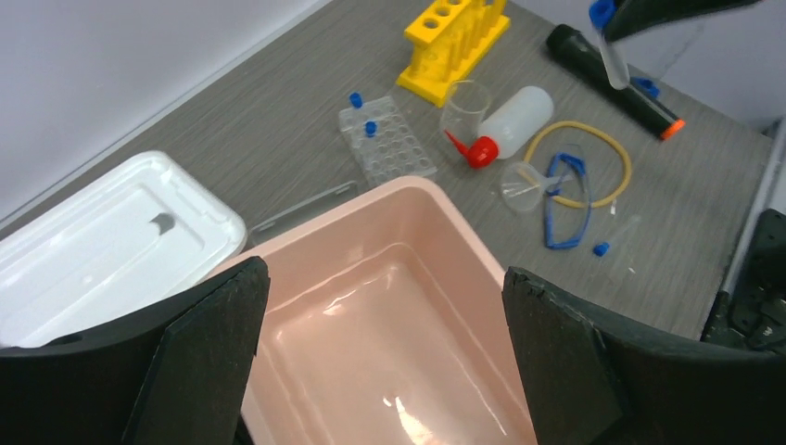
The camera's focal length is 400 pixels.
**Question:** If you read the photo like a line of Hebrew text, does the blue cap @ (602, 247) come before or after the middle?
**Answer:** before

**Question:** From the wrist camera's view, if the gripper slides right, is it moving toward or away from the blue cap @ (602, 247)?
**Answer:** toward

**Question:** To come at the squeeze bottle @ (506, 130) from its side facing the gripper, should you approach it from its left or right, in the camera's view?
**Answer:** left

